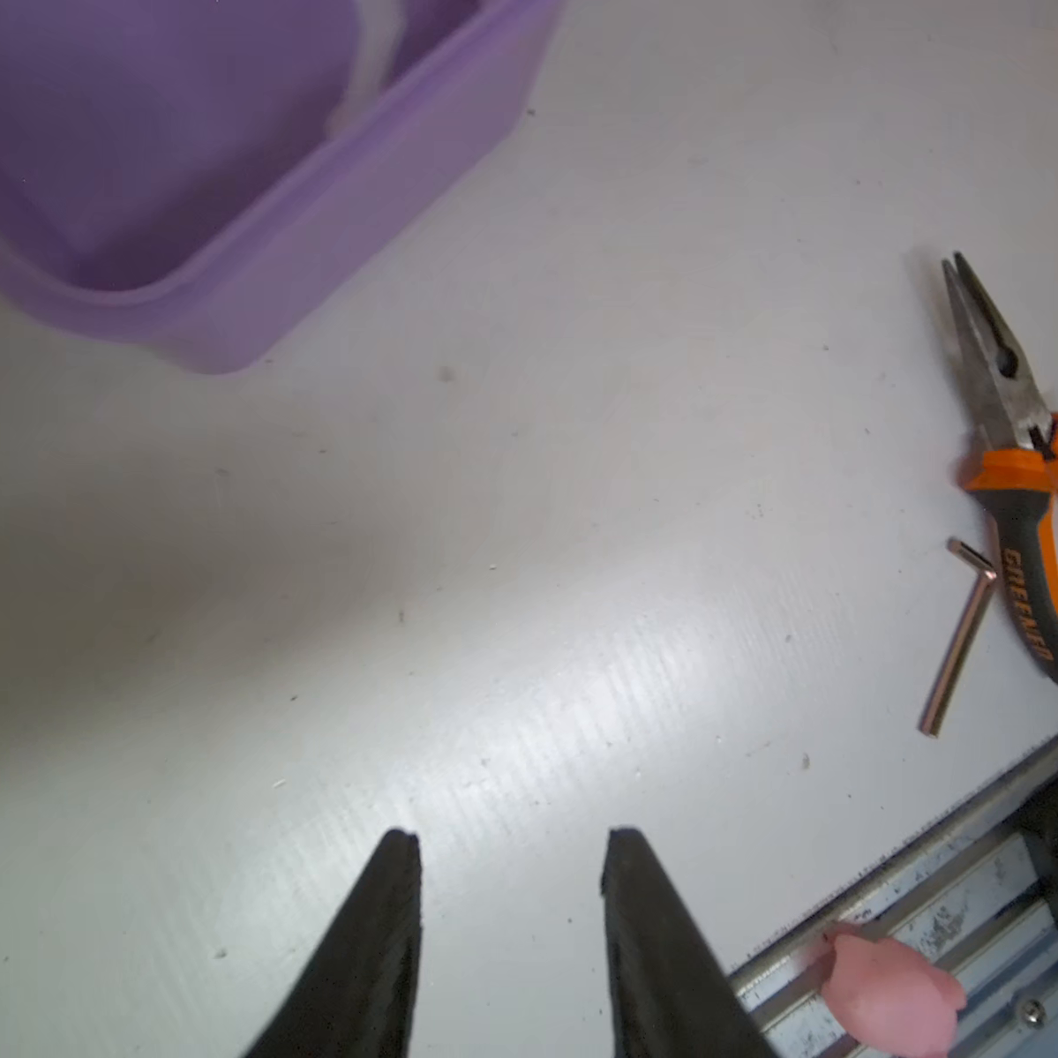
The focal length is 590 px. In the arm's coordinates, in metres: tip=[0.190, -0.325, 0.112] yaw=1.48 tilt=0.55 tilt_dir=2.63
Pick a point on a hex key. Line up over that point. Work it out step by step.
Hex key: at (960, 641)
Going straight down, the gripper lands at: (434, 709)
Gap right in the picture ~ 0.205 m
Gap up in the picture ~ 0.015 m
Picture right, in the arm's axes = (cos(yaw), sin(yaw)) = (cos(1.48), sin(1.48)) = (0.091, 0.996)
Picture up, in the arm's axes = (-sin(yaw), cos(yaw)) = (-0.996, 0.091)
Move = gap right * picture right + gap up * picture up = 0.205 * (0.091, 0.996) + 0.015 * (-0.996, 0.091) = (0.004, 0.206) m
Goal = tip + move = (0.190, -0.325) + (0.004, 0.206) = (0.194, -0.119) m
Length of the move = sqrt(0.004**2 + 0.206**2) = 0.206 m
Lined up to begin with (within 0.02 m)? 0.206 >= 0.02, so no
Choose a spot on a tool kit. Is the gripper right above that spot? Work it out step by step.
Tool kit: at (183, 183)
Going straight down, the gripper lands at: (434, 709)
Gap right in the picture ~ -0.074 m
Gap up in the picture ~ 0.148 m
Picture right, in the arm's axes = (cos(yaw), sin(yaw)) = (cos(1.48), sin(1.48)) = (0.091, 0.996)
Picture up, in the arm's axes = (-sin(yaw), cos(yaw)) = (-0.996, 0.091)
Move = gap right * picture right + gap up * picture up = -0.074 * (0.091, 0.996) + 0.148 * (-0.996, 0.091) = (-0.154, -0.060) m
Goal = tip + move = (0.190, -0.325) + (-0.154, -0.060) = (0.036, -0.385) m
Length of the move = sqrt((-0.154)**2 + (-0.060)**2) = 0.165 m
Lined up (within 0.02 m)? 0.165 >= 0.02, so no
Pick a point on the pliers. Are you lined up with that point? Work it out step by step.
Pliers: at (1037, 476)
Going straight down, the gripper lands at: (434, 709)
Gap right in the picture ~ 0.215 m
Gap up in the picture ~ 0.073 m
Picture right, in the arm's axes = (cos(yaw), sin(yaw)) = (cos(1.48), sin(1.48)) = (0.091, 0.996)
Picture up, in the arm's axes = (-sin(yaw), cos(yaw)) = (-0.996, 0.091)
Move = gap right * picture right + gap up * picture up = 0.215 * (0.091, 0.996) + 0.073 * (-0.996, 0.091) = (-0.053, 0.221) m
Goal = tip + move = (0.190, -0.325) + (-0.053, 0.221) = (0.137, -0.104) m
Length of the move = sqrt((-0.053)**2 + 0.221**2) = 0.227 m
Lined up (within 0.02 m)? 0.227 >= 0.02, so no
